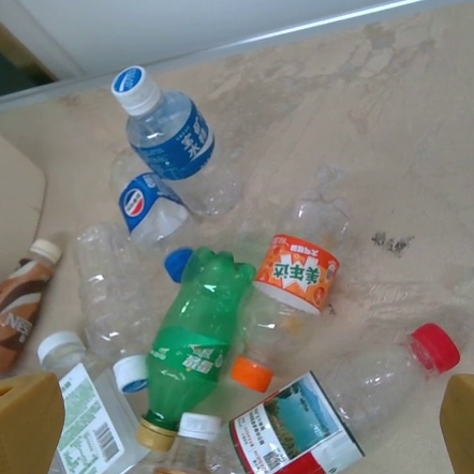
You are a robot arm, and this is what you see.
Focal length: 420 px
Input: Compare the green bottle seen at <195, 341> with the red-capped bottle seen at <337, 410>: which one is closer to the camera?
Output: red-capped bottle
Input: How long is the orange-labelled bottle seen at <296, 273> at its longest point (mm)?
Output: 157
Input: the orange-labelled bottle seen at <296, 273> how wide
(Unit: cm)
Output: 5.6
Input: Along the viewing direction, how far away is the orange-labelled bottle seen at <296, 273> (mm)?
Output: 308
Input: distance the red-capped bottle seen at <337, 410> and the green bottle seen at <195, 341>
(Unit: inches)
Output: 4.7
